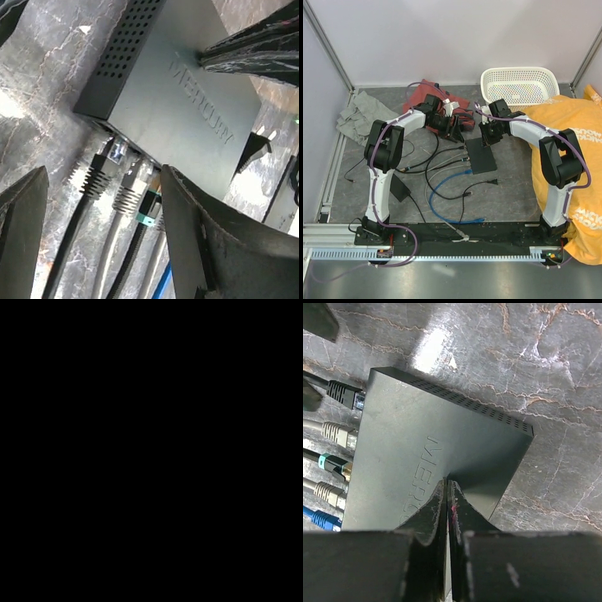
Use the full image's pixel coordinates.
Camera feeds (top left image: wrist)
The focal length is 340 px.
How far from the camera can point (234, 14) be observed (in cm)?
27.8

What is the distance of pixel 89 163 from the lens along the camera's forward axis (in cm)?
18.7

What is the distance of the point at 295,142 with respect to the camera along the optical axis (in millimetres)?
495

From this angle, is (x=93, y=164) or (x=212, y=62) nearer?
(x=93, y=164)

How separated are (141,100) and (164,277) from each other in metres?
0.16

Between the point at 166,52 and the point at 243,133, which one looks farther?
the point at 243,133

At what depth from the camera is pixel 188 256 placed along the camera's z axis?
0.10 m

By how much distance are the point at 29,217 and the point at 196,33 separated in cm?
14.0

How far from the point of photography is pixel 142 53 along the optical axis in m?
0.16

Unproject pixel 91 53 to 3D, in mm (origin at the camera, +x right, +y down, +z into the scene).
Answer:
(-30, -50, 169)

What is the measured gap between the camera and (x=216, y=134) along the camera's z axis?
24.5 centimetres

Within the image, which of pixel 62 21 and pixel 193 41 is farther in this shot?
pixel 193 41

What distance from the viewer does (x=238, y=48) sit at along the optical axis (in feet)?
0.60

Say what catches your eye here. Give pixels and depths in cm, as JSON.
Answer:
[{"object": "teal clip", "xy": [147, 216], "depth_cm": 21.9}, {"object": "switch", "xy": [171, 87], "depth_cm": 18.8}]

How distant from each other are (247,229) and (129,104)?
93 mm

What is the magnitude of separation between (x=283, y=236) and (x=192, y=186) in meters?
0.04

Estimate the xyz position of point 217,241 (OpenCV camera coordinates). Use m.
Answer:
(0.015, 0.021, 0.080)

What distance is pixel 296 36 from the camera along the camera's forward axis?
159 mm
